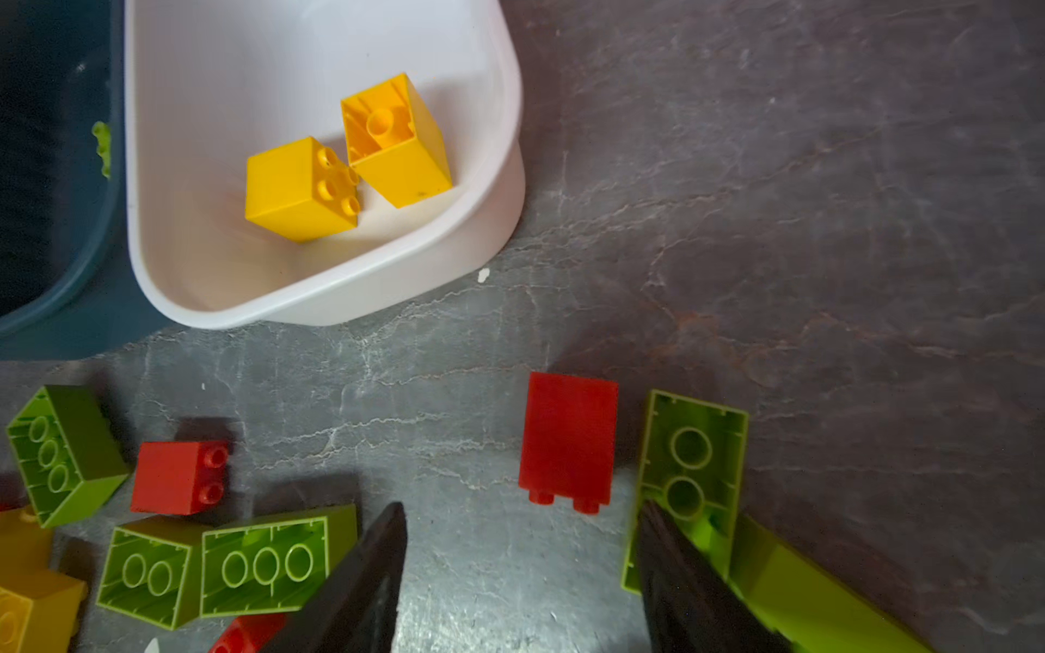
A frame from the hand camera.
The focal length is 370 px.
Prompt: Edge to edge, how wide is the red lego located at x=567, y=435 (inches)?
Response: Approximately 1.3 inches

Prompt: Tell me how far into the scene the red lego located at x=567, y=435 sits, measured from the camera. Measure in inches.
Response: Approximately 5.1 inches

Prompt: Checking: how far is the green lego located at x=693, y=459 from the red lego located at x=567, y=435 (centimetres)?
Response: Approximately 4.5 centimetres

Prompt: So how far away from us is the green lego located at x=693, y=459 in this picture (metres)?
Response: Approximately 0.129 metres

